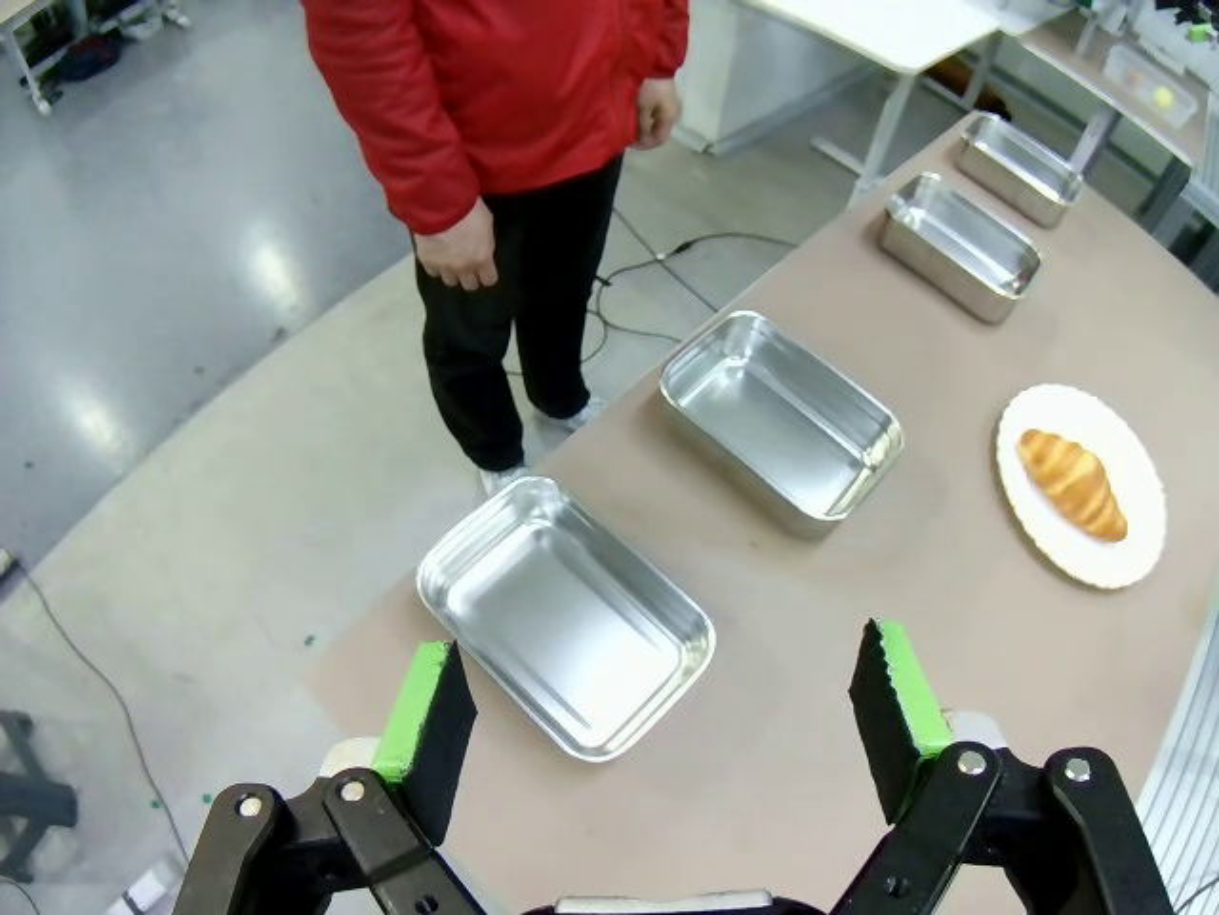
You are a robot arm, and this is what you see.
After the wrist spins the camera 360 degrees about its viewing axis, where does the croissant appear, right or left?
right

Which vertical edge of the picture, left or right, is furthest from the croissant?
left

